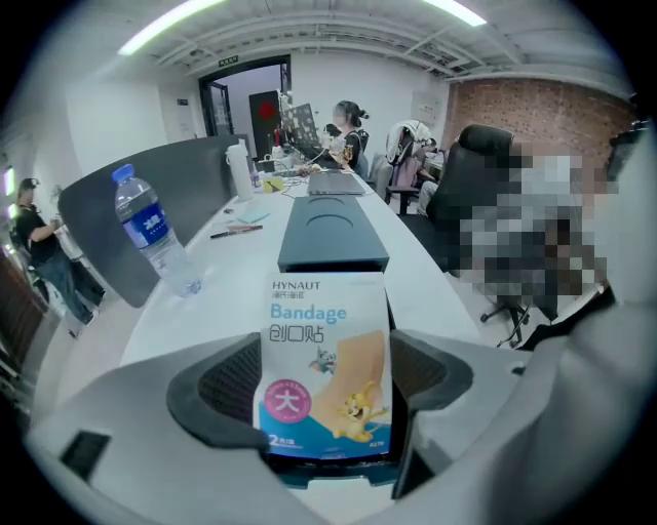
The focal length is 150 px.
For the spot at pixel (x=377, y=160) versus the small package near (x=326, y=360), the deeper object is the spot at pixel (x=377, y=160).
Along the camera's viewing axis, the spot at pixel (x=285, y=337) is 0.082 meters out.
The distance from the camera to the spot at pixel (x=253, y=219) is 0.412 meters.
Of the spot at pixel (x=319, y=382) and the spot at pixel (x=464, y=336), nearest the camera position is the spot at pixel (x=319, y=382).
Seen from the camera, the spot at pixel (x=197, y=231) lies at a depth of 0.357 meters.
